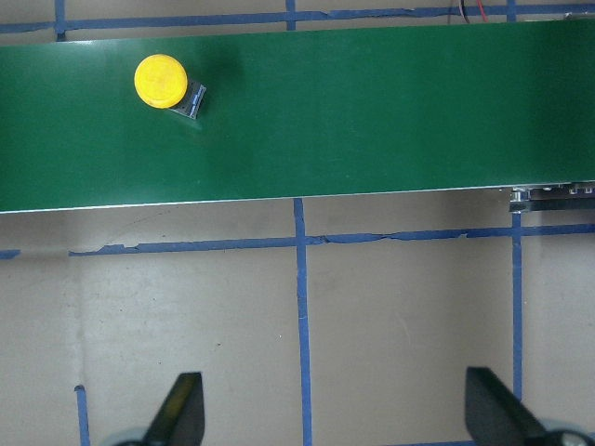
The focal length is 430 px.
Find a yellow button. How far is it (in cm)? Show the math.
Pixel: (160, 76)
Edges: (141, 62), (180, 100)
Size in the image = √((180 − 141)² + (100 − 62)²) = 54 px
Real size ≈ 4.3 cm
Depth = focal length × real size / size in the image = 430 × 4.3 / 54 = 34.2 cm
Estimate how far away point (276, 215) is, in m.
0.471
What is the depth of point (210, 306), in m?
0.476
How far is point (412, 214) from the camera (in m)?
0.474
